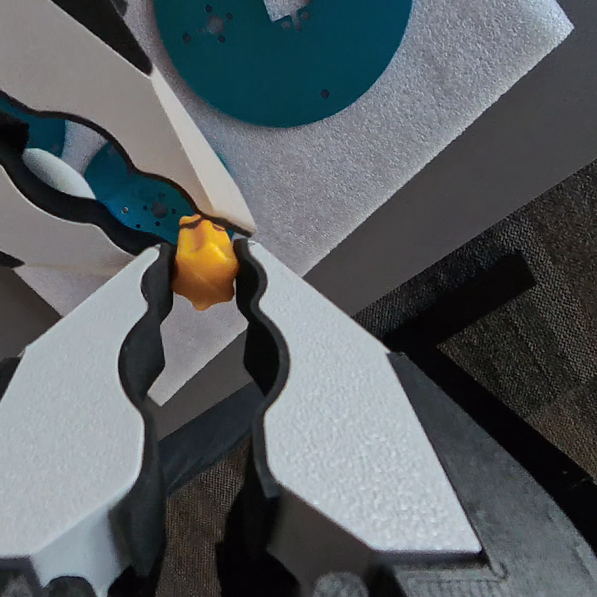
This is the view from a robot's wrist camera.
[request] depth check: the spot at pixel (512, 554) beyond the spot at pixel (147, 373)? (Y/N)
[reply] N
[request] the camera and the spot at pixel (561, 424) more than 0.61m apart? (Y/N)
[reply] Y
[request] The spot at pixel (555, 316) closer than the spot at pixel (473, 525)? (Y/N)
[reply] N
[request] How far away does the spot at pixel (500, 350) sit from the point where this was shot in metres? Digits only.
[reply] 1.138
